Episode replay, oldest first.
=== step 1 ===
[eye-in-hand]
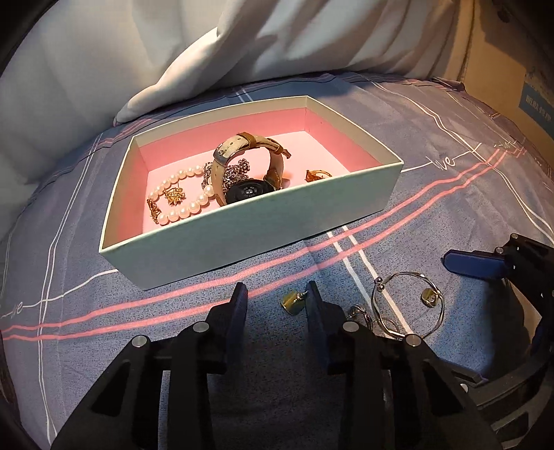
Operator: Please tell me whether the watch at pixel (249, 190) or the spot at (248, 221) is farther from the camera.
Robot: the watch at pixel (249, 190)
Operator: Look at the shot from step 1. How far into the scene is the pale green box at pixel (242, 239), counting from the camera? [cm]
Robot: approx. 12.1 cm
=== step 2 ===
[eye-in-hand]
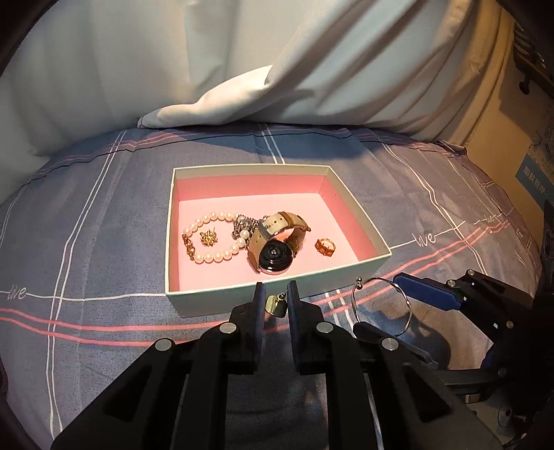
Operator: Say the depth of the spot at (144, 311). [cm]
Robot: approx. 15.3 cm
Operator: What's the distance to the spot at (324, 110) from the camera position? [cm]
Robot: approx. 34.1 cm
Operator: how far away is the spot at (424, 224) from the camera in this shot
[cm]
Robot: approx. 29.8 cm
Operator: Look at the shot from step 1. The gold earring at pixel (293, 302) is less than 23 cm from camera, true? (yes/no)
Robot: yes
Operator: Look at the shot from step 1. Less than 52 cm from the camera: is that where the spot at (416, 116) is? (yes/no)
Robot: yes
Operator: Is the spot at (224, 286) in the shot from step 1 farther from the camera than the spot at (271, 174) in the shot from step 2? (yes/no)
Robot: no
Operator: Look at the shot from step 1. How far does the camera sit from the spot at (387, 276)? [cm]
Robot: approx. 12.9 cm
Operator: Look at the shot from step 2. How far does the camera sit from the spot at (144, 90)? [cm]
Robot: approx. 28.1 cm
